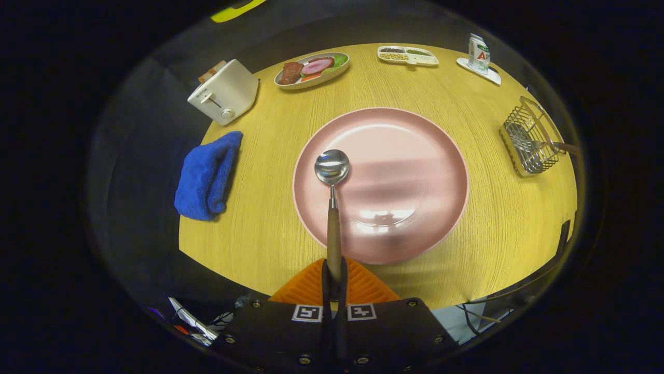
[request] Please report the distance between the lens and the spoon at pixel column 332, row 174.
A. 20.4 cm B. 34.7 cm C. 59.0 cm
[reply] A.
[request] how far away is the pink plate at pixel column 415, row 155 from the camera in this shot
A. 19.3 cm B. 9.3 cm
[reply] A.
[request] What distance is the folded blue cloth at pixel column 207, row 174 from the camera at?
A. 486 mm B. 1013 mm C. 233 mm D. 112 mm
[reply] C.
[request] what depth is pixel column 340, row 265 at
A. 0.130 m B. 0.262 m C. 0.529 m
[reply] A.
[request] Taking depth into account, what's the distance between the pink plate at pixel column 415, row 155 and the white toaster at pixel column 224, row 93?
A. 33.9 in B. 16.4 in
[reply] B.
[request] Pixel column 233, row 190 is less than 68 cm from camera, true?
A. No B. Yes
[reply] B.
